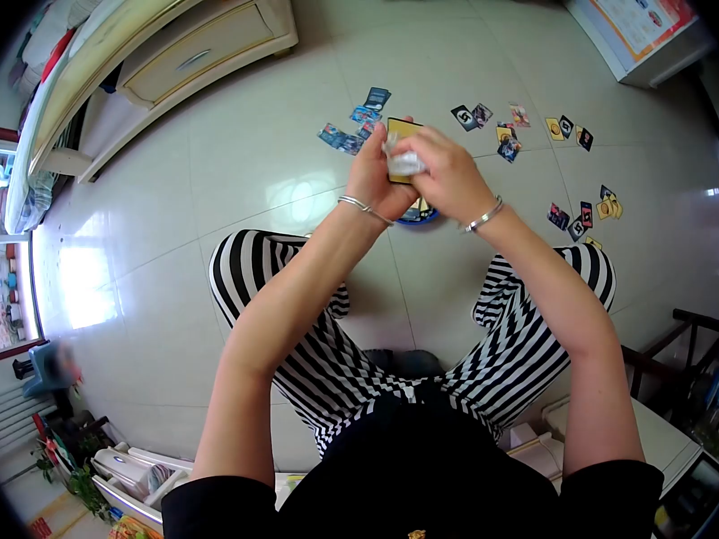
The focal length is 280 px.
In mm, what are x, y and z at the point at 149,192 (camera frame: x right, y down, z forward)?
(-804, -300, 796)

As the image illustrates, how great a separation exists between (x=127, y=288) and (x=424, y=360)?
45.84 inches

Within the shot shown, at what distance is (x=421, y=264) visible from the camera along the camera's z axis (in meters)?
0.729

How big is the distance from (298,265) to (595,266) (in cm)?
37.3

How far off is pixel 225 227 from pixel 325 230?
662 millimetres

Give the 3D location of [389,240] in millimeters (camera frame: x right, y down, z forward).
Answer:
(78, -77, 725)

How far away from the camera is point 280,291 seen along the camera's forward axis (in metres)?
0.278

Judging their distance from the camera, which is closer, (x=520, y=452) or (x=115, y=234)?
(x=520, y=452)

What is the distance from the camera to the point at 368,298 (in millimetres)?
742

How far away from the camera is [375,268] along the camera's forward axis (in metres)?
0.737

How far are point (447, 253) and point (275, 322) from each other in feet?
1.833

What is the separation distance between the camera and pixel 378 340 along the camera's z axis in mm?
752

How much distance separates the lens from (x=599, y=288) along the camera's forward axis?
0.254 m

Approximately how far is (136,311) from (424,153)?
3.919 ft

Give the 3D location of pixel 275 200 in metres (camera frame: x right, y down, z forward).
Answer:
(-0.247, -0.204, 0.771)

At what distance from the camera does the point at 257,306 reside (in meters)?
0.280

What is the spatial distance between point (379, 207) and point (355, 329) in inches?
20.50

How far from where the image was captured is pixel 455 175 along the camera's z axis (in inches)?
9.45

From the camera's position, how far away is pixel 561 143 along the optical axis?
0.651 meters
